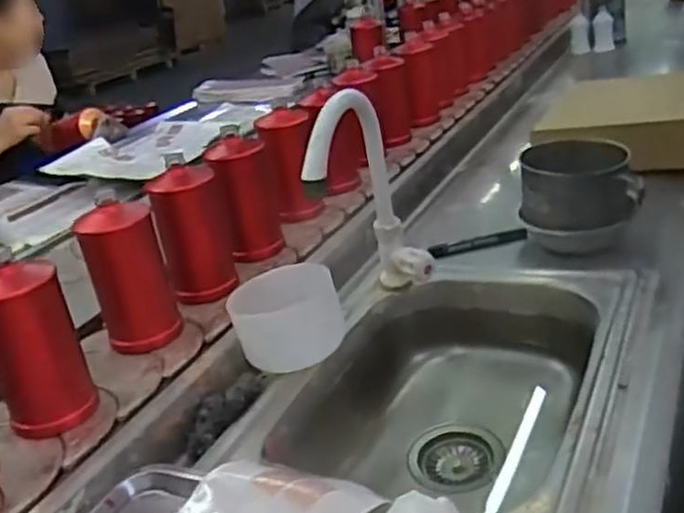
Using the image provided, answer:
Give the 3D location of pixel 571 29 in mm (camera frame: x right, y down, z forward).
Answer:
(649, -645, 2065)

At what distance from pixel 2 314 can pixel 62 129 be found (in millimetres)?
1076

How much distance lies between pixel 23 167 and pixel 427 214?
101.0 cm

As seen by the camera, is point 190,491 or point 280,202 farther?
point 280,202

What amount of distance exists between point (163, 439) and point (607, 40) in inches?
69.76

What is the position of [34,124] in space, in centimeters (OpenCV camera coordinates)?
(-68.9, -29.5, 164.8)

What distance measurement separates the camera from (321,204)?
1220 mm

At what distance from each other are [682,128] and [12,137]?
1.377 metres

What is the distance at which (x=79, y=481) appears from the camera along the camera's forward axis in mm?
668

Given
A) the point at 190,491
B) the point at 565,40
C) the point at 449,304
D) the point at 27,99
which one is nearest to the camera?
the point at 190,491

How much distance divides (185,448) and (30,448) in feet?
0.502

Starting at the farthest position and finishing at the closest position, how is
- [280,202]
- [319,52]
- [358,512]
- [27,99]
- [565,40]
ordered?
1. [319,52]
2. [565,40]
3. [27,99]
4. [280,202]
5. [358,512]

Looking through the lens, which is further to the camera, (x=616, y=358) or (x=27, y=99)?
(x=27, y=99)

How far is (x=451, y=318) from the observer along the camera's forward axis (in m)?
0.947

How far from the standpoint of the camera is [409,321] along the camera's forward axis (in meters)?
0.956

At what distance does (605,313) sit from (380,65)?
2.500ft

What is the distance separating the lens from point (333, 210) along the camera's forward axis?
3.926 ft

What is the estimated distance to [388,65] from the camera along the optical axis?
1.433 metres

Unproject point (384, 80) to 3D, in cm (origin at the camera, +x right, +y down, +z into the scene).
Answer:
(8.6, -35.2, 146.4)

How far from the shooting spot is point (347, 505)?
1.943ft

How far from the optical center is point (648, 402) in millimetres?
652

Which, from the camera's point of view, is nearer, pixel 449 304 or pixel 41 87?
pixel 449 304

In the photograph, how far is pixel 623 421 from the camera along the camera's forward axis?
2.098 ft
